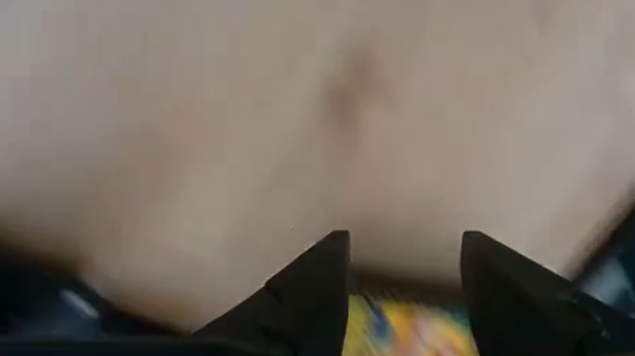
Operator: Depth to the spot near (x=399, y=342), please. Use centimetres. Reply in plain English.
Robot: 33 centimeters from the camera.
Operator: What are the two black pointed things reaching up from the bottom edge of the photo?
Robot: gripper fingers
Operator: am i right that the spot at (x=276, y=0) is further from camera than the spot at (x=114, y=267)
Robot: no
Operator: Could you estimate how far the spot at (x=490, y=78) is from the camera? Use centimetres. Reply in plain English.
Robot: About 26 centimeters.
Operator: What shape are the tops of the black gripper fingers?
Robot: They taper to narrow, blunt tips with sloping outer edges.
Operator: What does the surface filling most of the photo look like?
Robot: It is a blurry, pale beige surface with some brownish patches.
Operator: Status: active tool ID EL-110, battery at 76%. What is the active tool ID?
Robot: EL-110
